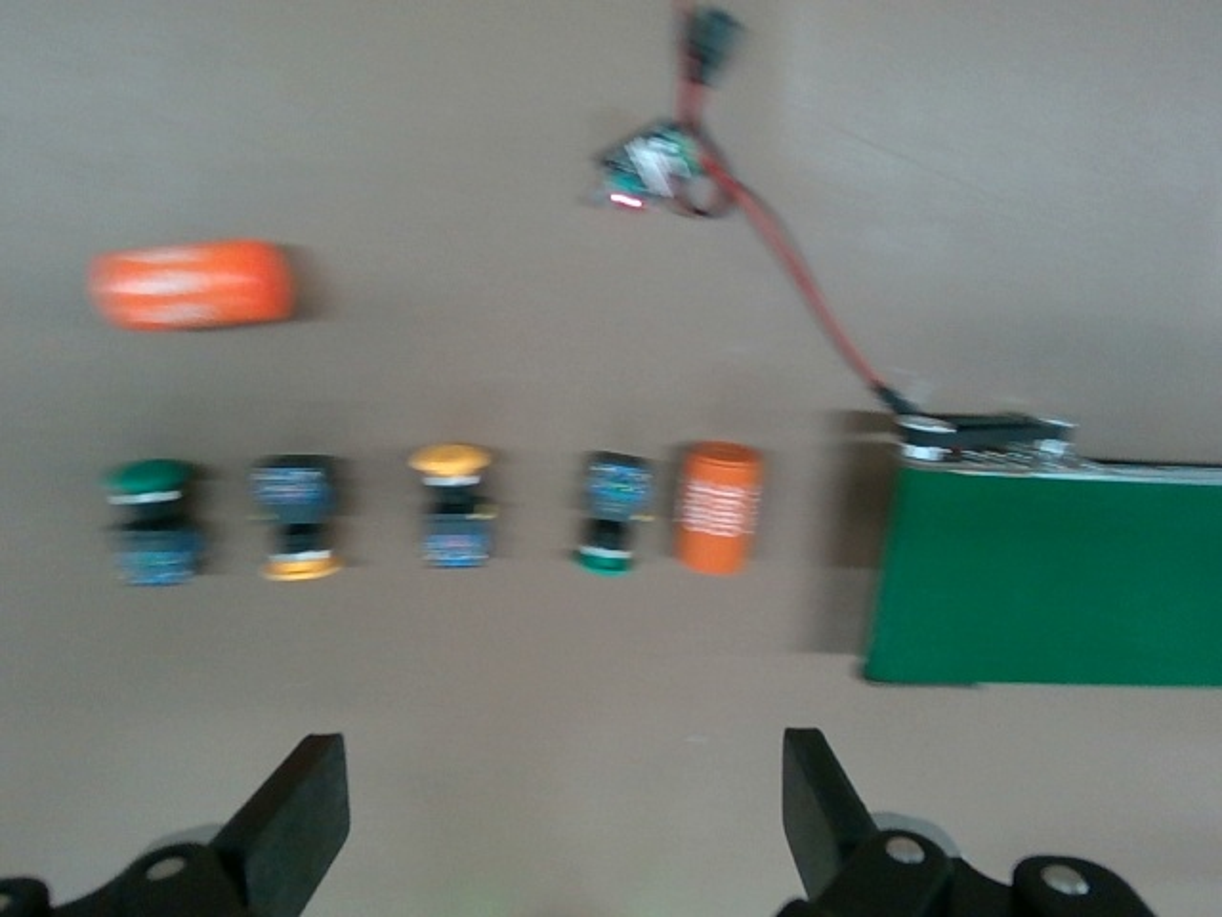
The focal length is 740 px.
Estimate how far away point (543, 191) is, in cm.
44.4
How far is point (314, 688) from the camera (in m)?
0.55
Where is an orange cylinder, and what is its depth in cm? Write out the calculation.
Location: (722, 472)
Edges: (708, 571), (726, 443)
Size in pixels = √((726 − 708)² + (571 − 443)²) = 129 px
Physical size ≈ 8.5 cm
Distance = focal length × physical size ÷ size in pixels = 740 × 8.5 ÷ 129 = 48.8 cm
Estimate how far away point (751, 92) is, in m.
0.43
